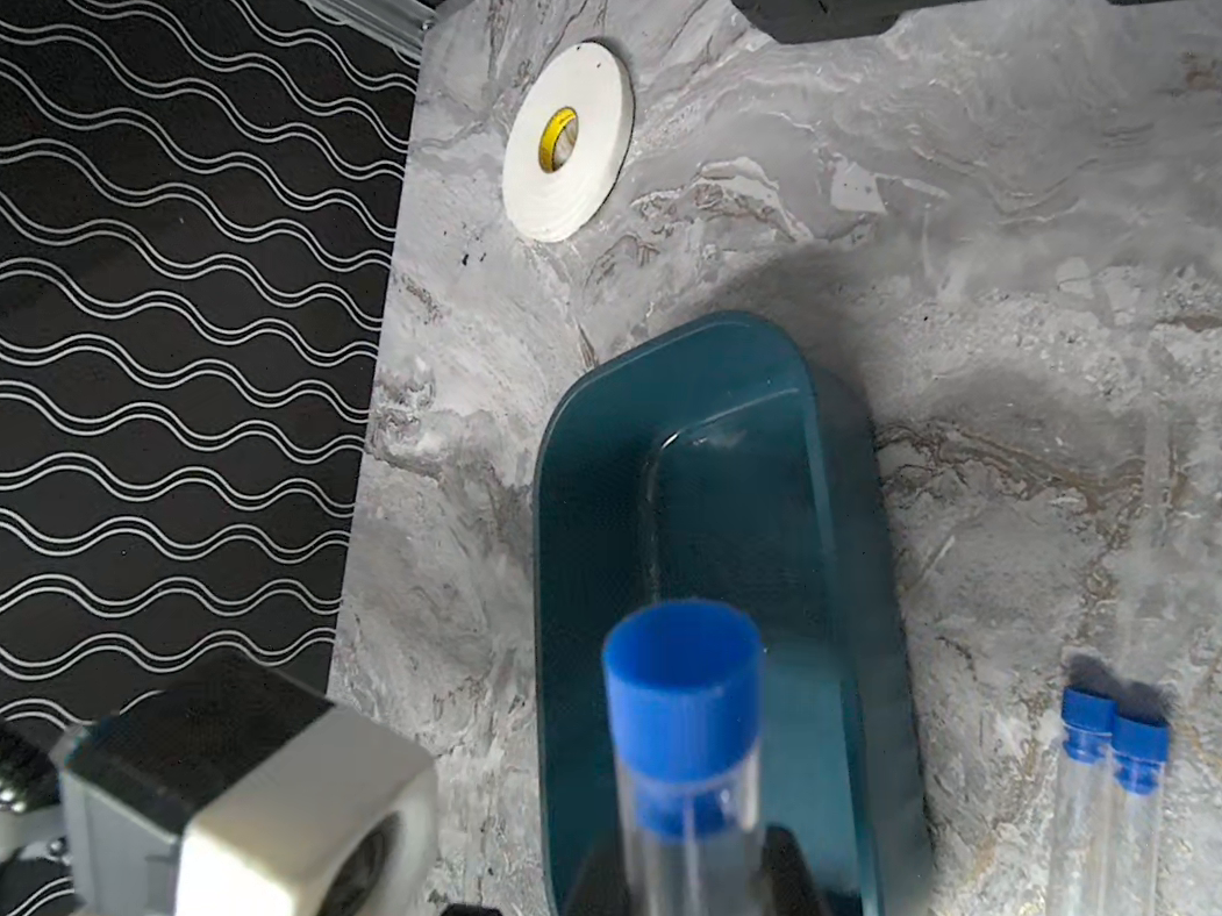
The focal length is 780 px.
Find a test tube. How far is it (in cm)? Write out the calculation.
Pixel: (669, 741)
Opposite edges: (628, 873), (756, 872)
Size in the image = sqrt((756 - 628)**2 + (873 - 872)**2) = 128 px
Physical size ~ 1.3 cm
Depth = focal length * physical size / size in the image = 780 * 1.3 / 128 = 7.9 cm
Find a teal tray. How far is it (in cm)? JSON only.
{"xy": [708, 488], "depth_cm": 38.5}
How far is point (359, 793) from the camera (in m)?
0.12
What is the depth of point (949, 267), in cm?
31.8
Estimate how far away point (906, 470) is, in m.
0.32
